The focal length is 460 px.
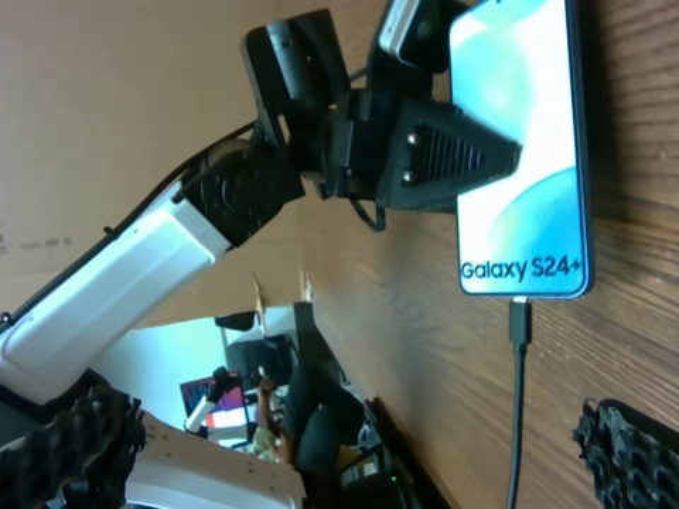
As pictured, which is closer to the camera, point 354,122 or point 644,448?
point 644,448

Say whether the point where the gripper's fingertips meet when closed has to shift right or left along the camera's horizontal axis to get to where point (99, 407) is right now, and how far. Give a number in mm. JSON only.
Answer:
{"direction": "left", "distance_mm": 50}

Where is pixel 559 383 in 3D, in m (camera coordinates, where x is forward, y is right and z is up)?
(0.275, 0.136, -0.080)

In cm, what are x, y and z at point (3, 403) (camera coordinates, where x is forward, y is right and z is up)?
(32.3, -22.6, -10.1)

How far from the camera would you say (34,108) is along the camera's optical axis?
792 mm

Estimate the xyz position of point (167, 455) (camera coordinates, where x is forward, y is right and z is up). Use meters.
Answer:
(0.402, -0.146, -0.173)

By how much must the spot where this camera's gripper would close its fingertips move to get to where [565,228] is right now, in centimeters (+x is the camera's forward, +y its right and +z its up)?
(10.3, 9.4, 4.6)

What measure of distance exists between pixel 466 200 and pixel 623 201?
7.6 centimetres

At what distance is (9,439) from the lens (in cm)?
32.9

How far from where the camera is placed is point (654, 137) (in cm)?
19.1

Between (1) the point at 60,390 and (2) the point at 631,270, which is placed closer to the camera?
(2) the point at 631,270

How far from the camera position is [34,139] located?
31.56 inches

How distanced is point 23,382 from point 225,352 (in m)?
3.197

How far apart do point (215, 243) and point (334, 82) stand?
0.468 feet

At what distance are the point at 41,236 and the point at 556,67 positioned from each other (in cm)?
88.6

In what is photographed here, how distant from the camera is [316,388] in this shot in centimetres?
202.7

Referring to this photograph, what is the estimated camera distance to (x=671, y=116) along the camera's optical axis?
7.16 inches

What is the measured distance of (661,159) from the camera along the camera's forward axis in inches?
7.46

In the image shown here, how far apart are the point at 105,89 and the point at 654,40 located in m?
0.845

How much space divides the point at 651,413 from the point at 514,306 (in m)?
0.082

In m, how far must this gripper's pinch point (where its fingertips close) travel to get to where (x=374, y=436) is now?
0.560

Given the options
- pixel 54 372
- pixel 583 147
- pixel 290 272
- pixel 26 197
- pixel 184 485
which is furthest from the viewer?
pixel 290 272

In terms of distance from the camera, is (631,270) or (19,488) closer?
(19,488)

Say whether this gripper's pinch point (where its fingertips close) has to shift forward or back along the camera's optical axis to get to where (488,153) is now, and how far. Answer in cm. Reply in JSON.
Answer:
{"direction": "forward", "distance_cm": 12.7}

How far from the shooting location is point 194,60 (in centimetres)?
83.7

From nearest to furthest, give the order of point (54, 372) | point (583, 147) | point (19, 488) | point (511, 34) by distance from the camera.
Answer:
point (19, 488)
point (583, 147)
point (511, 34)
point (54, 372)

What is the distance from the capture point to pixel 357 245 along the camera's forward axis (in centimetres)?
62.9
